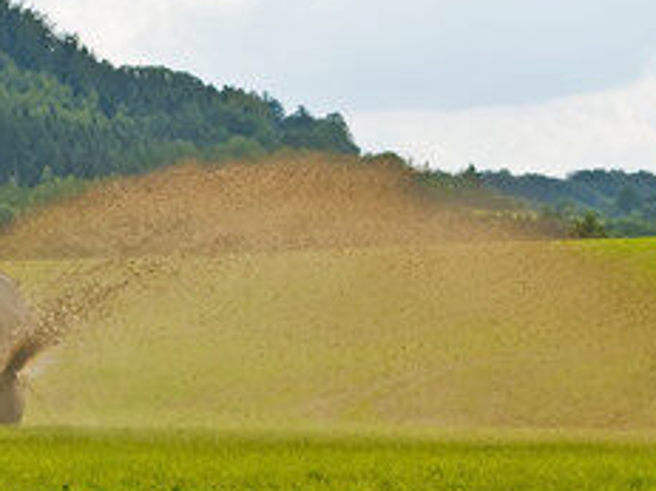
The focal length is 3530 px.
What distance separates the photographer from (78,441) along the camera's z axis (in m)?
41.5

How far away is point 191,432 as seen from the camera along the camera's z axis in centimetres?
4611

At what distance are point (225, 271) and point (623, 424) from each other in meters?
10.7

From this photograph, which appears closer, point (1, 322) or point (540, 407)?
point (1, 322)

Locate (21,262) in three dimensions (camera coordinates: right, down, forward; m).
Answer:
(-4.20, 0.23, 48.32)

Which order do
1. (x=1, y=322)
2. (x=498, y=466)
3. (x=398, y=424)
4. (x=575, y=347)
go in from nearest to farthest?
(x=498, y=466) < (x=1, y=322) < (x=398, y=424) < (x=575, y=347)

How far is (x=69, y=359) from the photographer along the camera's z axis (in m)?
52.5

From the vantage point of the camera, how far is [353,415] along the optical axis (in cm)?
5937

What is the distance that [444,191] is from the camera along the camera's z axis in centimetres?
5178

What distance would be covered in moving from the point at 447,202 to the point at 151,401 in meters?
8.34

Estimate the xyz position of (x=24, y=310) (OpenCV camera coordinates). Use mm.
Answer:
(-4035, 866, 46815)

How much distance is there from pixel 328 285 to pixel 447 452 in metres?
27.2

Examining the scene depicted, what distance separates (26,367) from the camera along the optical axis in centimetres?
4777

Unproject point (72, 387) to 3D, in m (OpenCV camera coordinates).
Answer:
(-4.06, 2.26, 56.05)

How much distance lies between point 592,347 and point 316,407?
10.2m

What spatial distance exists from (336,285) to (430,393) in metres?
5.97

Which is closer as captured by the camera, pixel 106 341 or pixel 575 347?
pixel 106 341

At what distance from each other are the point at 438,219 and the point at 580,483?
18.2 m

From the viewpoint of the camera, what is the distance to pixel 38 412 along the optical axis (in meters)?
53.7

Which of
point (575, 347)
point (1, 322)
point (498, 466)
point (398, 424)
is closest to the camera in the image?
point (498, 466)

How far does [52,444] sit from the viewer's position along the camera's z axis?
40.4 meters

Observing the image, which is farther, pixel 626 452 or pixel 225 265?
pixel 225 265

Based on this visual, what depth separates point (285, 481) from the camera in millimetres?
32858
